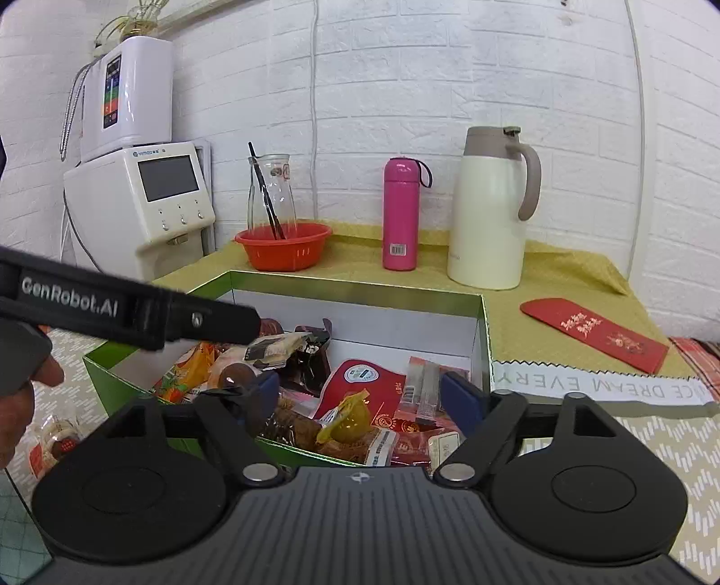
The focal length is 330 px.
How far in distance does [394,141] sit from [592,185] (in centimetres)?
38.7

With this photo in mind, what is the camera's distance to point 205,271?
1.945 ft

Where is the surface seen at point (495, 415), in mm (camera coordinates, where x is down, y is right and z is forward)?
(33, 36, 81)

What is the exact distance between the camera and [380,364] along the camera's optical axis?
1.023 ft

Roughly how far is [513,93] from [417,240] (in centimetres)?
33.6

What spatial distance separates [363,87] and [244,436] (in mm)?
665

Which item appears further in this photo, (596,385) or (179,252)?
(179,252)

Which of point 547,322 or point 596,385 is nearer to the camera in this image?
point 596,385

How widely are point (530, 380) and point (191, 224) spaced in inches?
28.55

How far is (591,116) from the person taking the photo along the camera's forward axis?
443mm

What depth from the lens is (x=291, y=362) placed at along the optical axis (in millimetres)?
267

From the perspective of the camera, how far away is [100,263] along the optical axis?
0.675 meters

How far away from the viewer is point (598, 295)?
47.1 centimetres

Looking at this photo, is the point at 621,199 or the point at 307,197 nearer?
the point at 621,199

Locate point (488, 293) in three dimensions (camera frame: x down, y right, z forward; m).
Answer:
(0.000, 0.199, 0.497)

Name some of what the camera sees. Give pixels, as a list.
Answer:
- green box (480, 325)

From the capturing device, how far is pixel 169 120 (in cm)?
64.5

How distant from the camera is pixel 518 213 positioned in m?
0.460
